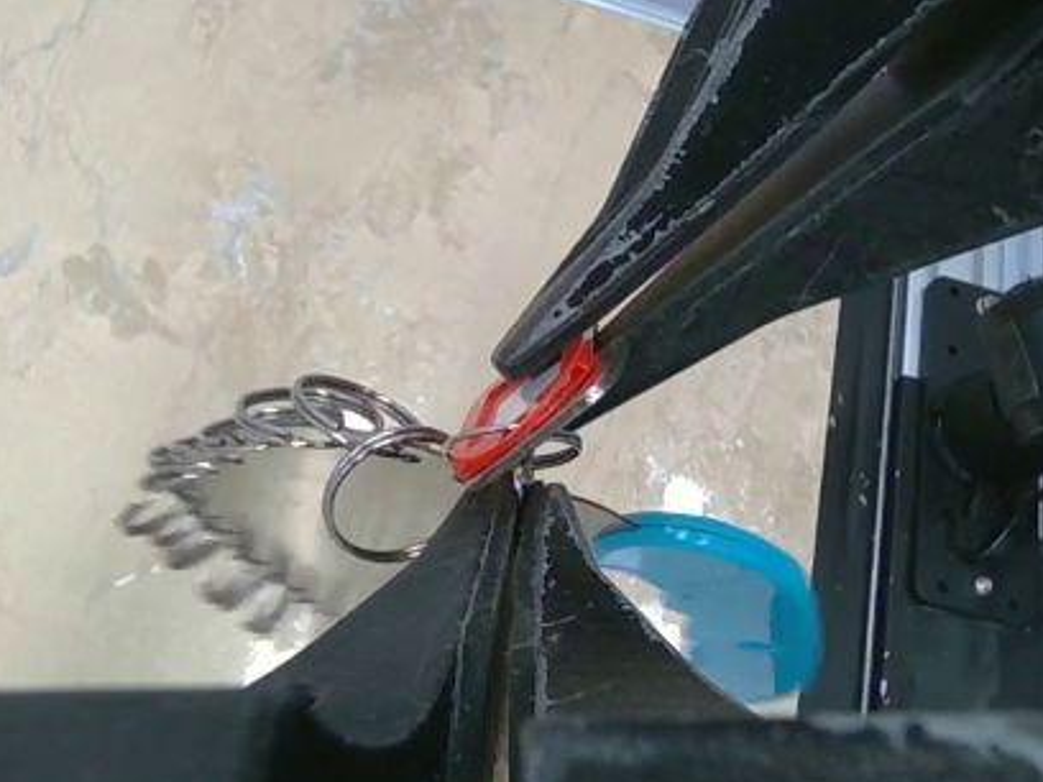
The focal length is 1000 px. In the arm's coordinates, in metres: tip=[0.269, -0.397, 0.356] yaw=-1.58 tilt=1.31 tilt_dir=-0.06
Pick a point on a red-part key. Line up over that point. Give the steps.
Red-part key: at (517, 415)
Spot straight below the gripper: (521, 496)
Gap right in the image ≈ -0.002 m
Gap up in the image ≈ 0.007 m
Image right, in the arm's axes = (cos(yaw), sin(yaw)) = (cos(-1.58), sin(-1.58)) = (-0.009, -1.000)
Image up, in the arm's axes = (-sin(yaw), cos(yaw)) = (1.000, -0.009)
Move = gap right × image right + gap up × image up = -0.002 × (-0.009, -1.000) + 0.007 × (1.000, -0.009) = (0.007, 0.002) m
New position = tip + move = (0.269, -0.397) + (0.007, 0.002) = (0.276, -0.395) m
Distance to move = √(0.007² + 0.002²) = 0.007 m
Already lined up (within 0.02 m)? 0.007 < 0.02, so yes
